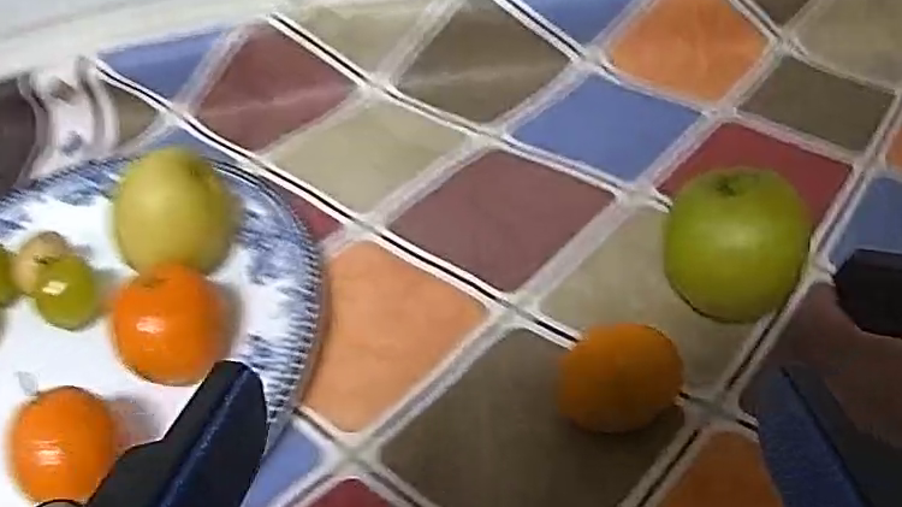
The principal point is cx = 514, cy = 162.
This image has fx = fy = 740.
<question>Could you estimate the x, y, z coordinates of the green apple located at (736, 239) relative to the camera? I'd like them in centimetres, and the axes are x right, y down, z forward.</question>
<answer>[6.9, 2.0, 21.7]</answer>
